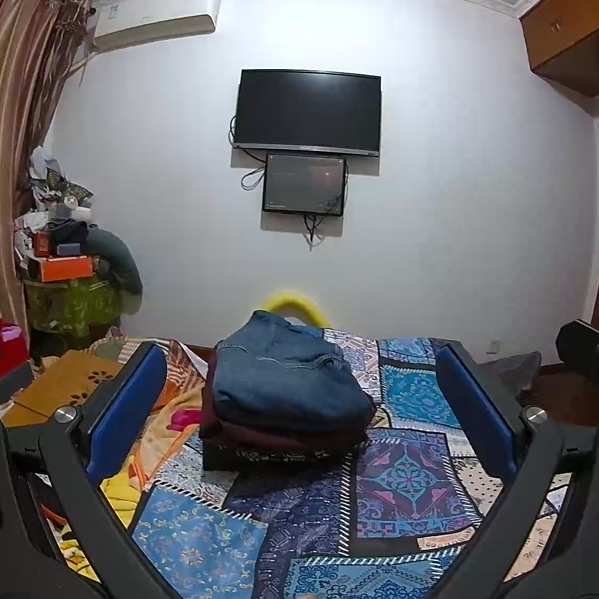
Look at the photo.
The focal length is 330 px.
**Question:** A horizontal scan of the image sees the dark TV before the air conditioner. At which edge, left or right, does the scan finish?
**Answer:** Left

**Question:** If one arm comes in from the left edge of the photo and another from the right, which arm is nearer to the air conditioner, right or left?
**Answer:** Left

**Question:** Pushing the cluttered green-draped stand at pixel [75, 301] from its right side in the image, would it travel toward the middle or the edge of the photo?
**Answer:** The edge

